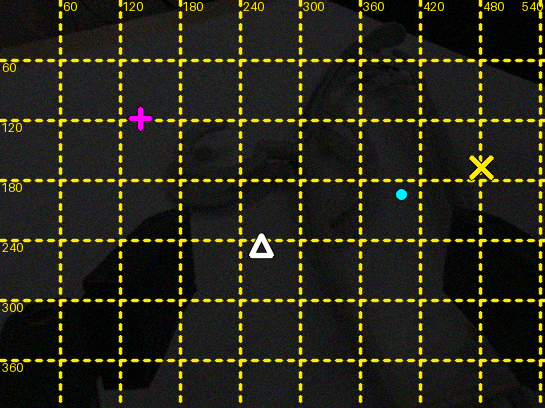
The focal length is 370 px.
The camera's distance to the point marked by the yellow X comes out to 29.0 cm.
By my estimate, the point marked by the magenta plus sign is 30.4 cm from the camera.
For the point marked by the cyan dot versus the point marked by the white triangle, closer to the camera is the point marked by the white triangle.
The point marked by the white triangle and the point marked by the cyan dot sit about 11.3 cm from each other.
